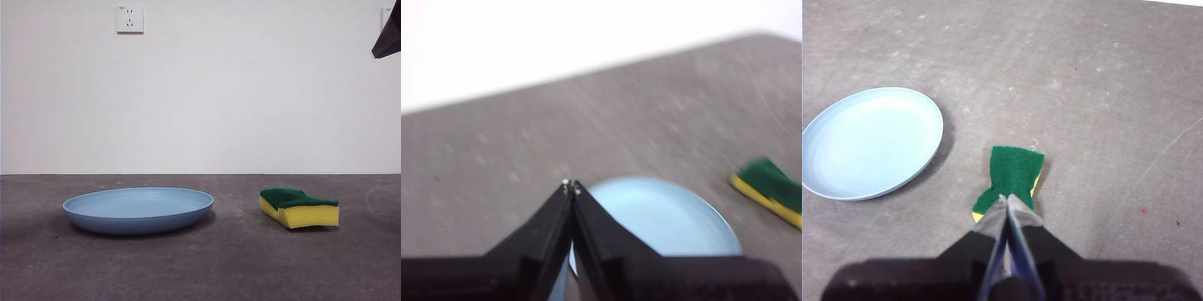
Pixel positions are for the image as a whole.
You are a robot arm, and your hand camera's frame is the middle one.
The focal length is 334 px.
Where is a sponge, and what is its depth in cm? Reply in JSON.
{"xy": [770, 189], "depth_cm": 45.7}
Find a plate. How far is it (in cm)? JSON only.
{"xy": [662, 223], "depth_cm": 44.1}
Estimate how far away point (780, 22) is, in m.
1.10
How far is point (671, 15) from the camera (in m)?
0.92
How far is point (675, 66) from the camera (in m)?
0.90
